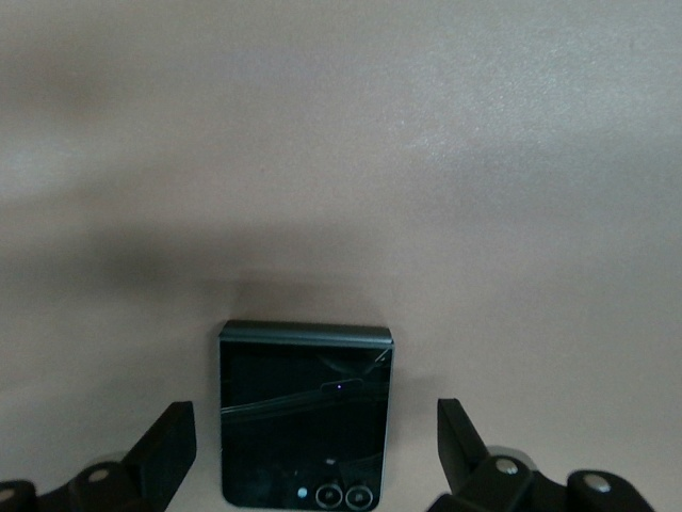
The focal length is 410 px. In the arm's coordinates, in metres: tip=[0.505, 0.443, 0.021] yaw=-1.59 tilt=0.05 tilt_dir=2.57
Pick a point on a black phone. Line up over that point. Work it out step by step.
Black phone: at (306, 386)
Spot straight below the gripper: (317, 401)
Gap right in the picture ≈ -0.004 m
Gap up in the picture ≈ 0.006 m
Picture right, in the arm's axes = (cos(yaw), sin(yaw)) = (cos(-1.59), sin(-1.59)) = (-0.019, -1.000)
Picture up, in the arm's axes = (-sin(yaw), cos(yaw)) = (1.000, -0.019)
Move = gap right × picture right + gap up × picture up = -0.004 × (-0.019, -1.000) + 0.006 × (1.000, -0.019) = (0.006, 0.004) m
Target = tip + move = (0.505, 0.443) + (0.006, 0.004) = (0.511, 0.447) m
Length of the move = √(0.006² + 0.004²) = 0.007 m
Lined up before the move (within 0.02 m)? 0.007 < 0.02, so yes
